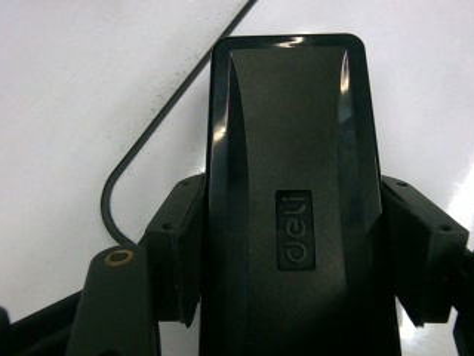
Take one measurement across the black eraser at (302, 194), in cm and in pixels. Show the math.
Physical size ≈ 4.3 cm
Opposite edges: (207, 196), (379, 194)
Size in pixels = √((379 − 207)² + (196 − 194)²) = 172 px
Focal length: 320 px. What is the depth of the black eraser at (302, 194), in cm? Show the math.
Depth = focal length × physical size ÷ size in pixels = 320 × 4.3 ÷ 172 = 8.0 cm
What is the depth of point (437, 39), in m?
0.14
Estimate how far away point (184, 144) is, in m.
0.13
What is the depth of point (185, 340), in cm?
10.0
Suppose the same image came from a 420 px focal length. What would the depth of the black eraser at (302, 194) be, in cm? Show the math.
Depth = focal length × physical size ÷ size in pixels = 420 × 4.3 ÷ 172 = 10.5 cm
